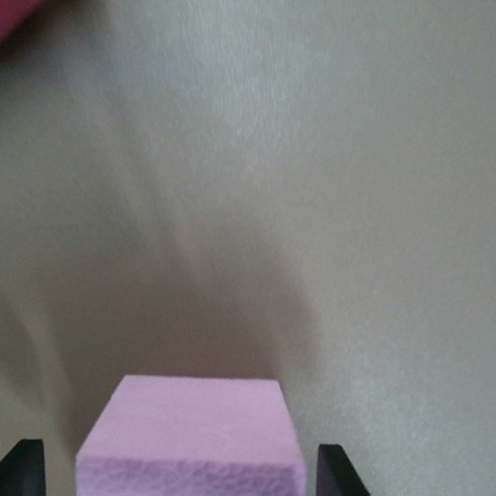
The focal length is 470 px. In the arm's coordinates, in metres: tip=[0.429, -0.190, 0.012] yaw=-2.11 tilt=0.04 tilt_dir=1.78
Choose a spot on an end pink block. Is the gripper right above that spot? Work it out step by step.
End pink block: at (192, 467)
Spot straight below the gripper: (181, 468)
Offset right in the image: about 0.007 m
Offset up in the image: about 0.022 m
Image right, in the arm's axes = (cos(yaw), sin(yaw)) = (cos(-2.11), sin(-2.11)) = (-0.513, -0.858)
Image up, in the arm's axes = (-sin(yaw), cos(yaw)) = (0.858, -0.513)
Move = offset right * image right + offset up * image up = 0.007 * (-0.513, -0.858) + 0.022 * (0.858, -0.513) = (0.015, -0.017) m
Target = tip + move = (0.429, -0.190) + (0.015, -0.017) = (0.444, -0.207) m
Length of the move = sqrt(0.015^2 + (-0.017)^2) = 0.023 m
Lined up (within 0.02 m)? 0.023 >= 0.02, so no
